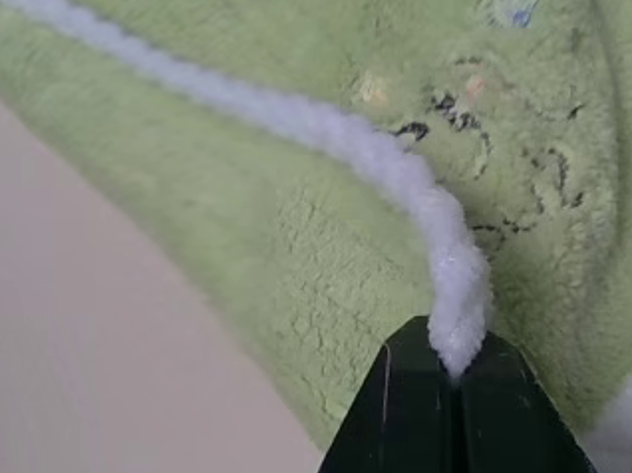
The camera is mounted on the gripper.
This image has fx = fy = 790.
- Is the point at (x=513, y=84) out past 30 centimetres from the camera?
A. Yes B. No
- B. No
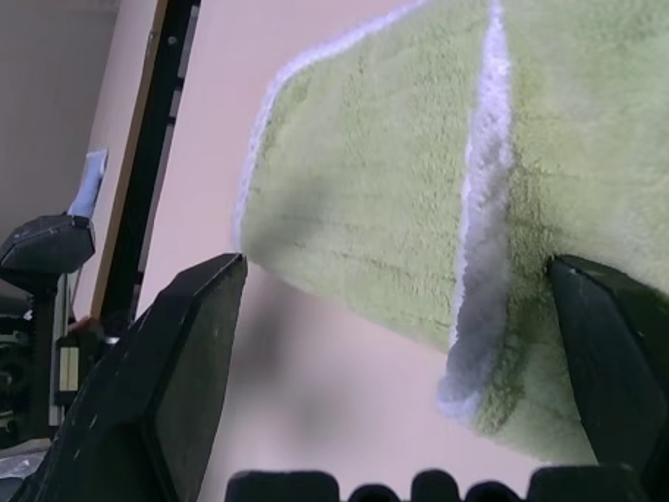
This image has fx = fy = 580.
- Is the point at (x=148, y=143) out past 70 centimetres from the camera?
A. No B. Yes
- B. Yes
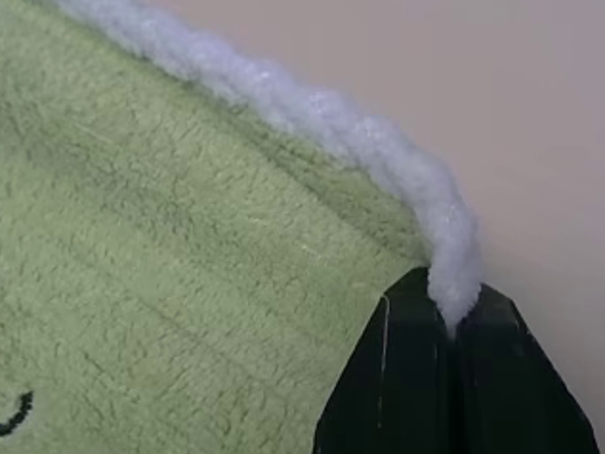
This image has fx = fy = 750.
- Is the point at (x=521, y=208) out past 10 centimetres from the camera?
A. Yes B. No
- A. Yes
